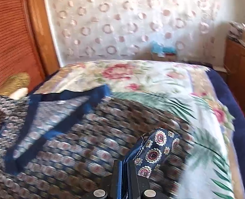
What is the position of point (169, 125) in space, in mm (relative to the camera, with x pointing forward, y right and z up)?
(215, 70, -37)

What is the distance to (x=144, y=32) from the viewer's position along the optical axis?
5.782 feet

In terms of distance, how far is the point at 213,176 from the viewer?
0.15 metres

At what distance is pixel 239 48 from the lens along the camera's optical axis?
1.19 m

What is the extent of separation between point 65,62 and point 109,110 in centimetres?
222.8

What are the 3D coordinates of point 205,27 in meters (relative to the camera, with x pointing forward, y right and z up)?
(1.470, 0.990, 0.944)

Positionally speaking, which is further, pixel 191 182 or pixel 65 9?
pixel 65 9

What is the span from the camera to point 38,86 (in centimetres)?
111.1

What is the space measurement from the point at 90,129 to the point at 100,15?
75.17 inches

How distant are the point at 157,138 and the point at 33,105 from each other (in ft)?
1.09

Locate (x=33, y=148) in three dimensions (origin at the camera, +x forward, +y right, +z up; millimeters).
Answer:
(222, -159, -81)

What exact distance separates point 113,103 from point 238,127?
61.4 cm

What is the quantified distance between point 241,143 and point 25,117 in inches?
29.90

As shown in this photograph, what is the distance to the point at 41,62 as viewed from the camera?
1.23 m

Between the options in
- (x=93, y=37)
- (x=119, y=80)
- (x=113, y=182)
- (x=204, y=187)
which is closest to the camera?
(x=113, y=182)

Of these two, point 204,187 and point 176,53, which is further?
point 176,53

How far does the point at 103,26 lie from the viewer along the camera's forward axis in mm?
1813

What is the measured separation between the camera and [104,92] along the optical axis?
32.2 cm

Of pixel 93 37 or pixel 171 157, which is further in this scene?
pixel 93 37

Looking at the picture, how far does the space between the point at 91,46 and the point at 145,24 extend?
79.9cm

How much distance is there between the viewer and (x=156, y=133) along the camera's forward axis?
15.4 centimetres

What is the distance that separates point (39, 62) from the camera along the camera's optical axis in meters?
1.20

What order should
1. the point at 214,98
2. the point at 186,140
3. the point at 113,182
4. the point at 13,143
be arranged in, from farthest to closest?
1. the point at 214,98
2. the point at 13,143
3. the point at 186,140
4. the point at 113,182
